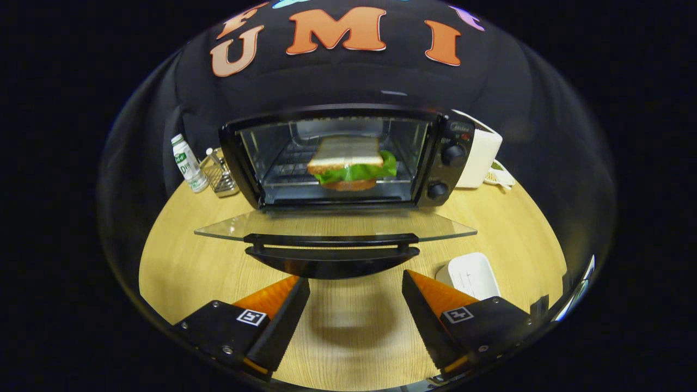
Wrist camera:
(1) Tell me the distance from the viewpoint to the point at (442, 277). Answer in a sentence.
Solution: Seen from the camera, the point at (442, 277) lies at a depth of 20.2 centimetres.
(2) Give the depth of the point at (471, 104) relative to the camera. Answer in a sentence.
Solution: The point at (471, 104) appears at a camera distance of 49.6 centimetres.
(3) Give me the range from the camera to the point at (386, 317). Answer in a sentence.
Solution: Looking through the camera, the point at (386, 317) is about 18.1 centimetres away.
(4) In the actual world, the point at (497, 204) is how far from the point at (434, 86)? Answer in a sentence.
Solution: The point at (434, 86) lies at a distance from the point at (497, 204) of about 51.4 centimetres.
